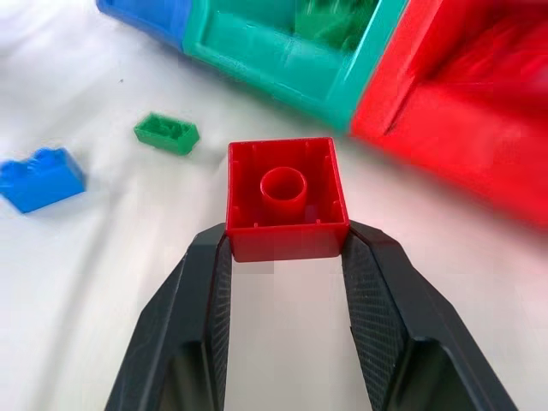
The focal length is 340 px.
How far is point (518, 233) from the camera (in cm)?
13.3
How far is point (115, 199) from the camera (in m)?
0.173
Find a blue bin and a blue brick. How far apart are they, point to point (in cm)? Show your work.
Blue bin: pixel (160, 17), depth ≈ 20.5 cm
Blue brick: pixel (37, 181), depth ≈ 15.9 cm
Offset in the image plane ≈ 11.2 cm
Depth offset = 20.5 - 15.9 = 4.6 cm
Total distance = √(offset in the image plane² + depth offset²) = √(11.2² + 4.6²) = 12.1 cm
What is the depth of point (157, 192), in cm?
17.3
